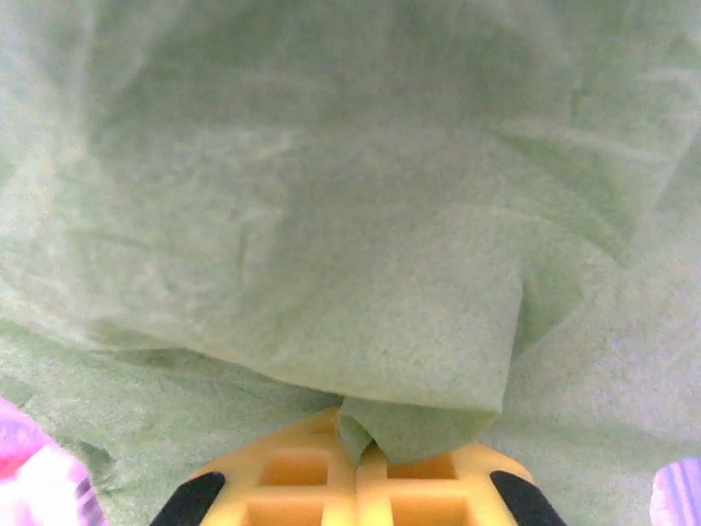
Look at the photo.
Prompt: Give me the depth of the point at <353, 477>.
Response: 62 mm from the camera.

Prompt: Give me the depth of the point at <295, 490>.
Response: 60 mm from the camera.

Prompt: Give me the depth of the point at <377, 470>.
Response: 64 mm from the camera.

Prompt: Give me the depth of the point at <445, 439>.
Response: 66 mm from the camera.

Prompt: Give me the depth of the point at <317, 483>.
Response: 70 mm from the camera.

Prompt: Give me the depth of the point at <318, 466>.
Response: 70 mm from the camera.

